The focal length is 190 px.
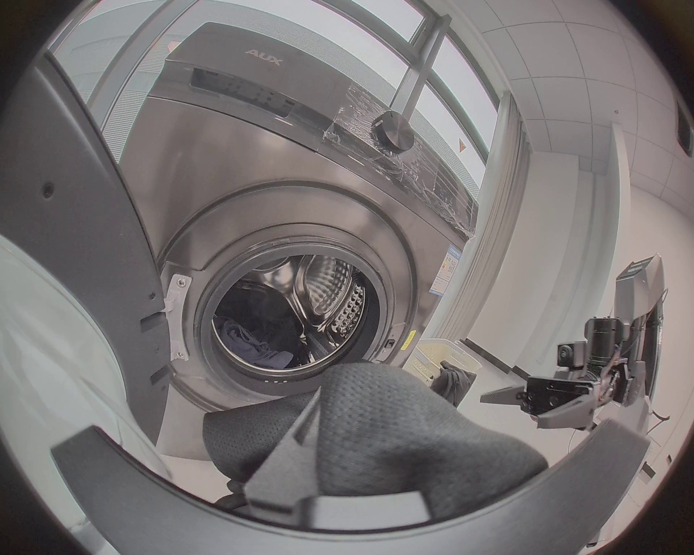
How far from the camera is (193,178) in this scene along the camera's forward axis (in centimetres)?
14.6

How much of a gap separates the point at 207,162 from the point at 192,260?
10.9cm

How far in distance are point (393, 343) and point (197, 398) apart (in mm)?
392

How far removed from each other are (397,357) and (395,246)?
0.273 meters

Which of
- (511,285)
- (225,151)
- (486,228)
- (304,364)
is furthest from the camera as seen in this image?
(511,285)

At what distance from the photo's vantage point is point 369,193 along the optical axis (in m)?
0.238

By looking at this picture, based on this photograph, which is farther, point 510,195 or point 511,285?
point 511,285

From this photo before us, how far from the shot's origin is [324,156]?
0.638 feet

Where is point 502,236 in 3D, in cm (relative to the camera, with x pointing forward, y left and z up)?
(167.1, -171.7, 44.5)

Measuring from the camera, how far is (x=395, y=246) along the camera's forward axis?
0.297m

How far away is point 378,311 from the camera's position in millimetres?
337

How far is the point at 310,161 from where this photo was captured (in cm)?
19.2

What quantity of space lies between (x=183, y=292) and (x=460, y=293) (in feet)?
5.912

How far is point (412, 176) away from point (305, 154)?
155mm

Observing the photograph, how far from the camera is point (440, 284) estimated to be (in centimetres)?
38.7

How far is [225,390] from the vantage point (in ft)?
0.813

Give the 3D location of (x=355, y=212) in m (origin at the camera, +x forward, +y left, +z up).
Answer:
(0.247, -0.012, 0.087)

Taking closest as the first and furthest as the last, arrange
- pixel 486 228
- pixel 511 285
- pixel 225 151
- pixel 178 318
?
pixel 225 151, pixel 178 318, pixel 486 228, pixel 511 285

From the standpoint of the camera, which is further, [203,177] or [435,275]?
[435,275]

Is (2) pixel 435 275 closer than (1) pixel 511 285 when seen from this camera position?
Yes

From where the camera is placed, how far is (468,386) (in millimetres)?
552

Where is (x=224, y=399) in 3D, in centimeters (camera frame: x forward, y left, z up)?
(25.3, 21.0, -21.3)

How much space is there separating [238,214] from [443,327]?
70.23 inches
